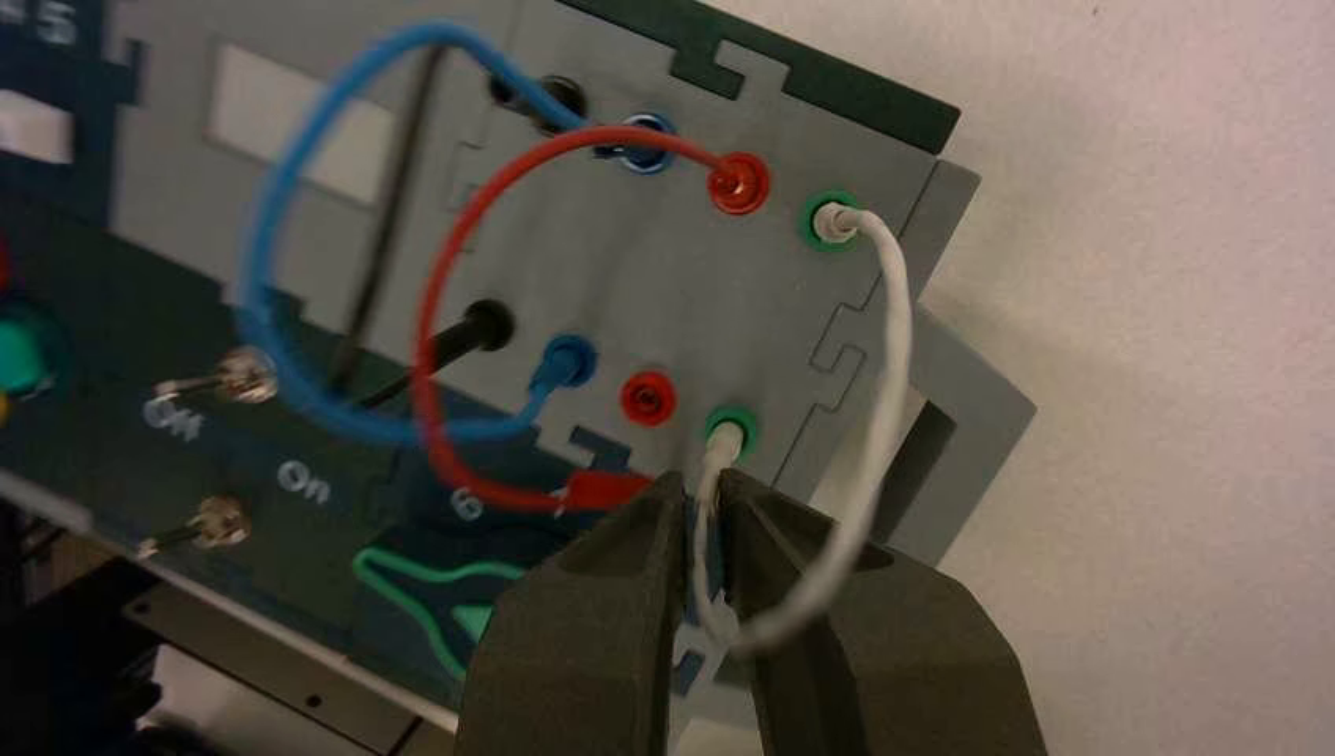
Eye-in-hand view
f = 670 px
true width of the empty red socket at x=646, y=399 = 0.6 in
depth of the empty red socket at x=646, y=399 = 6.4 in
